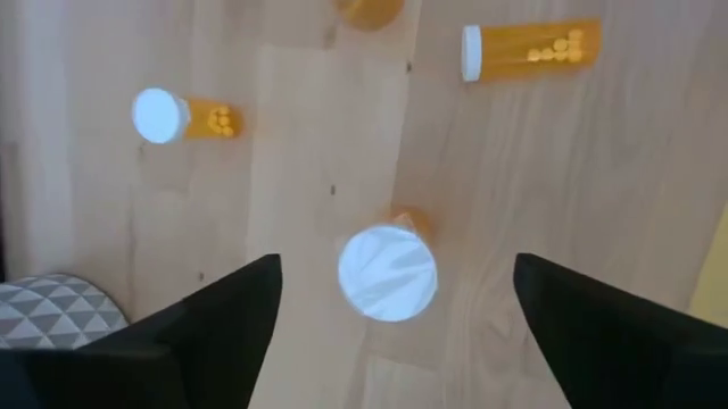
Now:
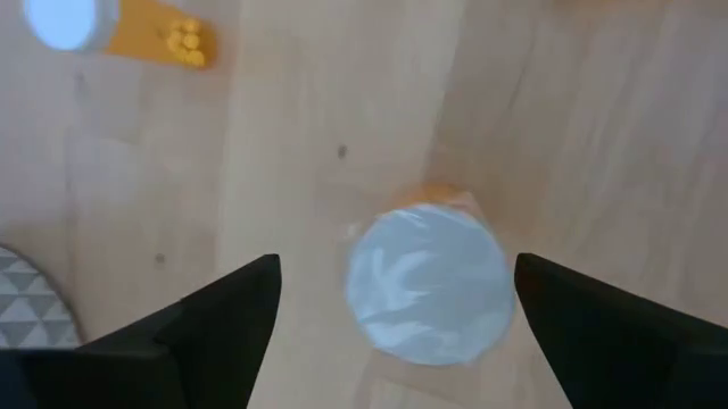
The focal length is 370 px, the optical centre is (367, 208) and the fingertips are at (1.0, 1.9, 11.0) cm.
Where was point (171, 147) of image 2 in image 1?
[209, 194]
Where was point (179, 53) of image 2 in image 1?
[216, 129]
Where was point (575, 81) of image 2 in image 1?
[483, 132]
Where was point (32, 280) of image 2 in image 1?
[102, 300]
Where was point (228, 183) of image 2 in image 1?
[251, 218]
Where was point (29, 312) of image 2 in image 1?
[103, 324]
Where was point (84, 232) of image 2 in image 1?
[141, 261]
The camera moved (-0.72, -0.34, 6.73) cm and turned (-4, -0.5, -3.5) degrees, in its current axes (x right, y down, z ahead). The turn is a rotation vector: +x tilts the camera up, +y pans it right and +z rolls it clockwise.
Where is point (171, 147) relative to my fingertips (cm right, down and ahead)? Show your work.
Same point in image 1: (209, 194)
Lens distortion: small
Corrected for the turn = (209, 194) rotated by (4, 0.5, 3.5) degrees = (214, 159)
Shift in x = 214 − 171 = 43 px
Pixels from centre = 214 − 367 = -153 px
Depth = (focal length × move right − pixels from centre × move ahead) / shift = (370 × (-0.72) − (-153) × 6.73) / 43 = (-266.4 − (-1029.69)) / 43 = 763.29 / 43 = 17.8 cm
Right of the camera = (x − centre x) × depth / focal length = (171 − 367) × 17.8 / 370 = -9.4 cm
Down from the camera = (y − centre y) × depth / focal length = (147 − 208) × 17.8 / 370 = -2.9 cm
Offset = (right, down, depth) − fingertips = (-9.4, -2.9, 17.8) − (1.0, 1.9, 11.0) = (-10.4, -4.8, 6.8) cm
Would closing now pinch that exact spot? no
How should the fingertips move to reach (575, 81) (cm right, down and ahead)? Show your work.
Same point in image 1: (483, 132)
Lens distortion: small
Corrected for the turn = (483, 132) rotated by (4, 0.5, 3.5) degrees = (494, 112)
Shift in x = 494 − 575 = -81 px
Pixels from centre = 494 − 367 = 127 px
Depth = (focal length × move right − pixels from centre × move ahead) / shift = (370 × (-0.72) − 127 × 6.73) / (-81) = (-266.4 − 854.71) / (-81) = -1121.11 / (-81) = 13.8 cm
Right of the camera ≈ 7.9 cm
Down from the camera ≈ -4.8 cm
Offset = (right, down, depth) − fingertips = (7.9, -4.8, 13.8) − (1.0, 1.9, 11.0) = (6.9, -6.7, 2.8) cm
Would closing now pinch that exact spot? no
